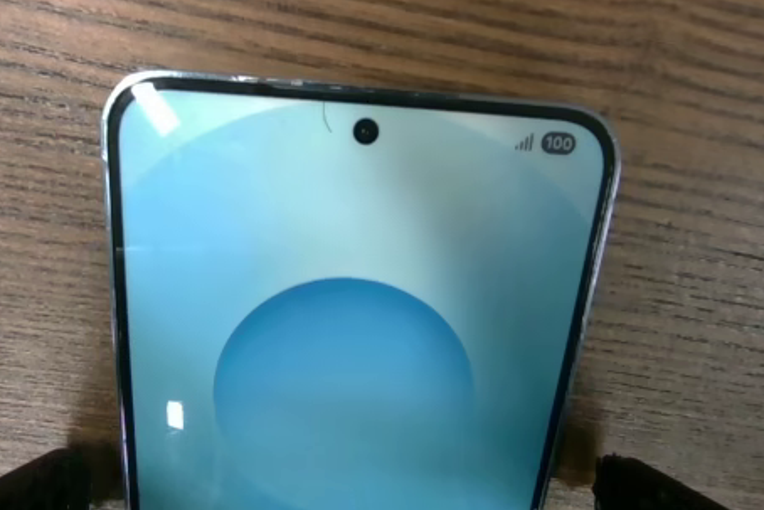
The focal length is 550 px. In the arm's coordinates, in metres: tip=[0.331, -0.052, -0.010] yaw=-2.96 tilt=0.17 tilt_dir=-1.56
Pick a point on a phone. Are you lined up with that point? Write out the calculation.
Phone: pixel (352, 322)
Going straight down, the gripper lands at: (347, 479)
Gap right in the picture ≈ 0.000 m
Gap up in the picture ≈ 0.029 m
Picture right, in the arm's axes = (cos(yaw), sin(yaw)) = (cos(-2.96), sin(-2.96)) = (-0.984, -0.181)
Picture up, in the arm's axes = (-sin(yaw), cos(yaw)) = (0.181, -0.984)
Move = gap right * picture right + gap up * picture up = 0.000 * (-0.984, -0.181) + 0.029 * (0.181, -0.984) = (0.005, -0.029) m
Goal = tip + move = (0.331, -0.052) + (0.005, -0.029) = (0.336, -0.081) m
Distance to move = sqrt(0.005^2 + (-0.029)^2) = 0.029 m
Lined up (within 0.02 m)? 0.029 >= 0.02, so no
